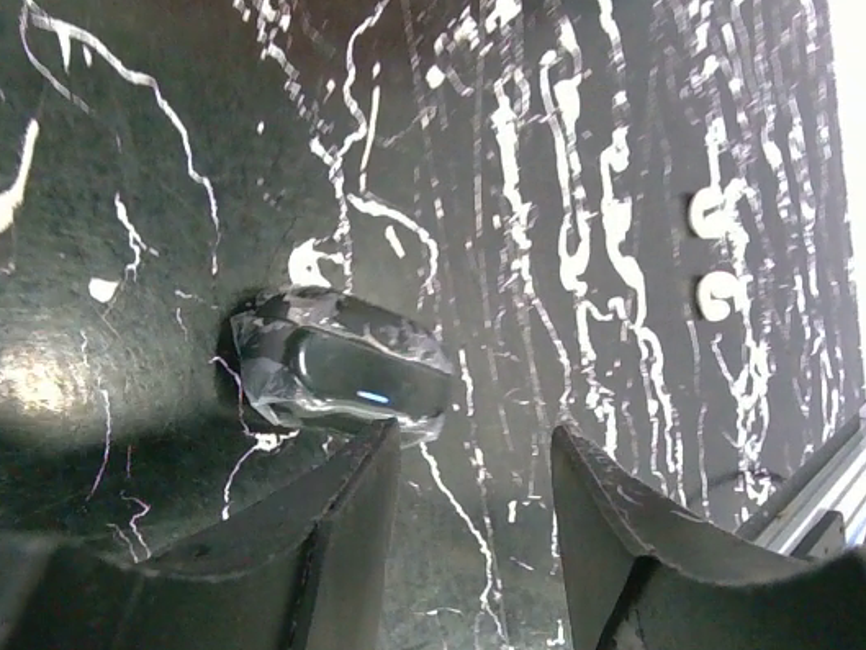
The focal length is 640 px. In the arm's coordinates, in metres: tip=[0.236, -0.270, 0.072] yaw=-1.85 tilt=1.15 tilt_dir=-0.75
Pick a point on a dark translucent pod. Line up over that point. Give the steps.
Dark translucent pod: at (339, 372)
Spot straight below the gripper: (325, 427)
Error right in the picture ≈ -0.012 m, after correcting for the viewing angle (in raw pixels, the point is right of the landing spot)
Error up in the picture ≈ 0.015 m
Picture right, in the arm's axes = (cos(yaw), sin(yaw)) = (cos(-1.85), sin(-1.85)) = (-0.276, -0.961)
Picture up, in the arm's axes = (-sin(yaw), cos(yaw)) = (0.961, -0.276)
Move = error right × picture right + error up × picture up = -0.012 × (-0.276, -0.961) + 0.015 × (0.961, -0.276) = (0.018, 0.007) m
New position = tip + move = (0.236, -0.270) + (0.018, 0.007) = (0.254, -0.263) m
Length of the move = √(0.018² + 0.007²) = 0.019 m
Lined up before moving (within 0.02 m)? 0.019 < 0.02, so yes
